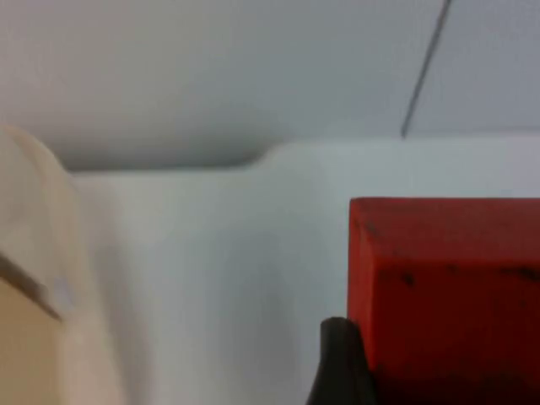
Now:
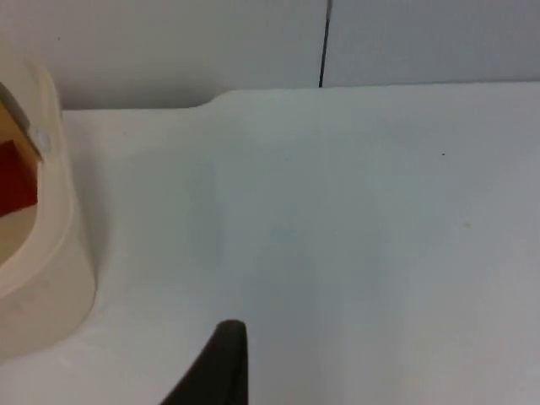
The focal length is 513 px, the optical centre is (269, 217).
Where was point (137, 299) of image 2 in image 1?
out of view
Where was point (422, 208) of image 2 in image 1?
out of view
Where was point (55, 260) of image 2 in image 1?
out of view
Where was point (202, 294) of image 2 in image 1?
out of view
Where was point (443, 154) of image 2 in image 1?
out of view
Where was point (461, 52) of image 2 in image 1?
out of view
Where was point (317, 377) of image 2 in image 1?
out of view
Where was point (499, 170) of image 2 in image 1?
out of view
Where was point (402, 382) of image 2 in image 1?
out of view
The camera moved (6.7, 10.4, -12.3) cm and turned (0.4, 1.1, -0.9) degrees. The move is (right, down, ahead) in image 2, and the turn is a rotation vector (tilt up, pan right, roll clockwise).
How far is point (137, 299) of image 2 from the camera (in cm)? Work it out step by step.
Match in image 1: out of view, so can't triangulate
Depth: about 47.0 cm
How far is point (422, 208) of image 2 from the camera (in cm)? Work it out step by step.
Match in image 1: out of view, so can't triangulate
Depth: about 53.3 cm
